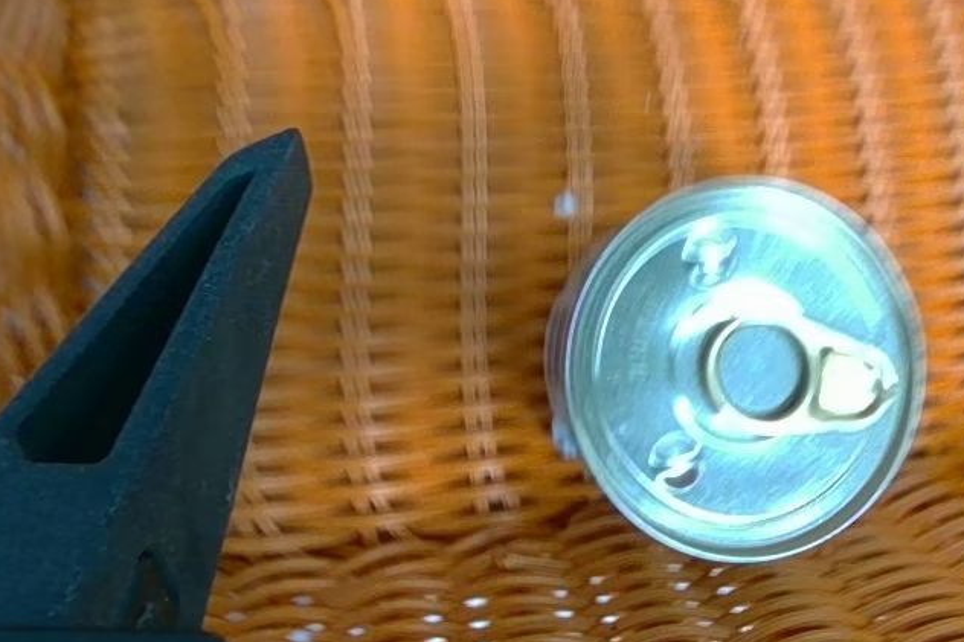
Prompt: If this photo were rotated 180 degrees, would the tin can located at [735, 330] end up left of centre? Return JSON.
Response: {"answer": "yes"}

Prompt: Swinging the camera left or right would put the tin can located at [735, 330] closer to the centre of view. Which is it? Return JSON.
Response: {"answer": "right"}

